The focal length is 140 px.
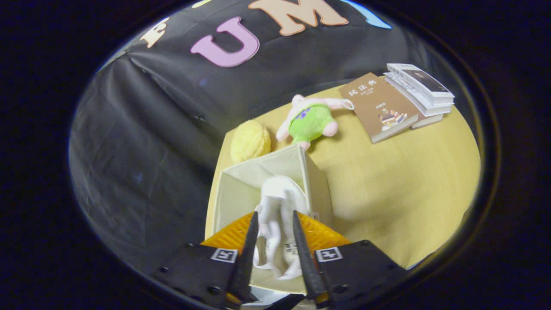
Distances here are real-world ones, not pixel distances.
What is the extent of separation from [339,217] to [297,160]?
0.182 metres

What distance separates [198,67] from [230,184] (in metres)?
0.703

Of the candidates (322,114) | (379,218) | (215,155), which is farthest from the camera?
(215,155)

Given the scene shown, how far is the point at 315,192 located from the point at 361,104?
0.339 meters

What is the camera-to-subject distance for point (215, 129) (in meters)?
0.876

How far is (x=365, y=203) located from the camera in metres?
0.257

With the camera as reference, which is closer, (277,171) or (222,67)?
(277,171)

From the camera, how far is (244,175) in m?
0.311

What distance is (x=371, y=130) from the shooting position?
29.2 cm

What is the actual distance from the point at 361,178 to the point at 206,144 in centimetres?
85.9

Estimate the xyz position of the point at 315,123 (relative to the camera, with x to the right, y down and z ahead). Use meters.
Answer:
(0.092, -0.106, 0.334)

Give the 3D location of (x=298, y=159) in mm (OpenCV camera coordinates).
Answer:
(35, -2, 248)

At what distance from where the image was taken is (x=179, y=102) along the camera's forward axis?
63.5 centimetres

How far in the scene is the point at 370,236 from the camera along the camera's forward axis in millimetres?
212

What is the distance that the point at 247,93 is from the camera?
66.6cm

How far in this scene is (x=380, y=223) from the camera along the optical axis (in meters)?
0.215

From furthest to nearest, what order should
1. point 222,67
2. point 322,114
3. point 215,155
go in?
point 215,155 → point 222,67 → point 322,114

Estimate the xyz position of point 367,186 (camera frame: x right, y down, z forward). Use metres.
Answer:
(0.203, 0.069, 0.274)

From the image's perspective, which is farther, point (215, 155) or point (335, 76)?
point (215, 155)

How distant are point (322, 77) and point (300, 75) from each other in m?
0.110

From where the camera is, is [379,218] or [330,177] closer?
[379,218]

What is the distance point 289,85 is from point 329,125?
1.513 feet

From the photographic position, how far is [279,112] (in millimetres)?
593
